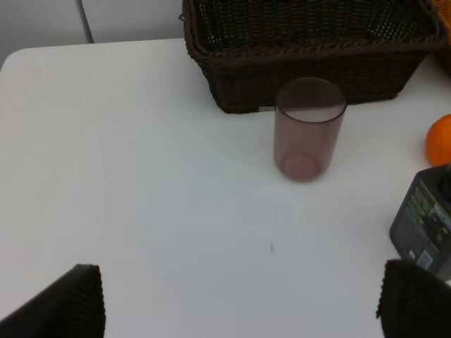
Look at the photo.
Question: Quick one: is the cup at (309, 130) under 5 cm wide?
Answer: no

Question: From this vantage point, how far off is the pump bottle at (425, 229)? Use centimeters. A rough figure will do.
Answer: 36 cm

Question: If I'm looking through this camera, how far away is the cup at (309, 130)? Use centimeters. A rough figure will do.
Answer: 41 cm

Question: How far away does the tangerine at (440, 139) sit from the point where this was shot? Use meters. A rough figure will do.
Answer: 0.47 m

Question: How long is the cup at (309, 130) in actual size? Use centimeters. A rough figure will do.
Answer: 11 cm

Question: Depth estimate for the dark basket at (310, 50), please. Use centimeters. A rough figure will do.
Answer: 47 cm

